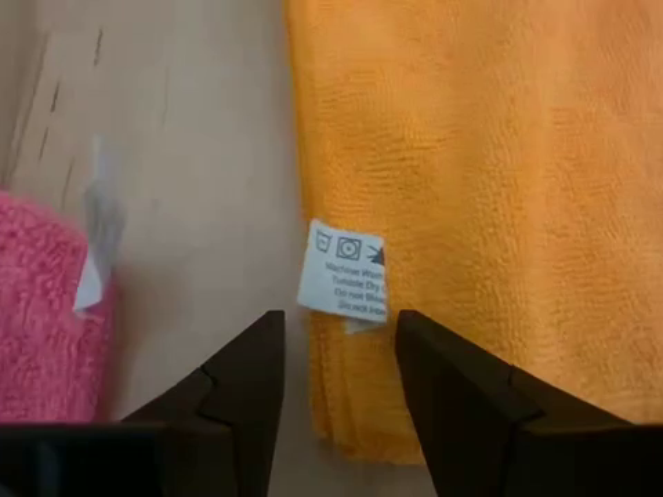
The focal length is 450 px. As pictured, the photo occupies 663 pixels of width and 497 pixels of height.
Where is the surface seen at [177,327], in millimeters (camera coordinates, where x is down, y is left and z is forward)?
(19, 37, 107)

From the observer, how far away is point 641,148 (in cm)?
13.7

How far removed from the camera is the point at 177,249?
114mm

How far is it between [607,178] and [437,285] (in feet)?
0.205

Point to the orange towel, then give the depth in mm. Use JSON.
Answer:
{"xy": [517, 180], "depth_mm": 123}

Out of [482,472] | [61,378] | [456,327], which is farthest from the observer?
[456,327]

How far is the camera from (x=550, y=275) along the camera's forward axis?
0.388ft

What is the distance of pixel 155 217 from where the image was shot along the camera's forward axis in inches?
4.57

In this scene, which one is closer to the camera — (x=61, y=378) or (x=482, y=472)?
(x=482, y=472)

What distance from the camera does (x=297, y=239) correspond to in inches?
4.67

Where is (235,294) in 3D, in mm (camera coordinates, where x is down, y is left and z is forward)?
(12, 24, 112)

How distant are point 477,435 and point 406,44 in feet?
0.367

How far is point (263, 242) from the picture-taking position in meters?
0.117

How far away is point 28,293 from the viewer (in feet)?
0.292

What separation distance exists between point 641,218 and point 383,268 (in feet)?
0.252

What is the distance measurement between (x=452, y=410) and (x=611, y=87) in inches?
4.69

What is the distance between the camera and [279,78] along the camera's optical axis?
0.136m

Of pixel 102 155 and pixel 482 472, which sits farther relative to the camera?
pixel 102 155
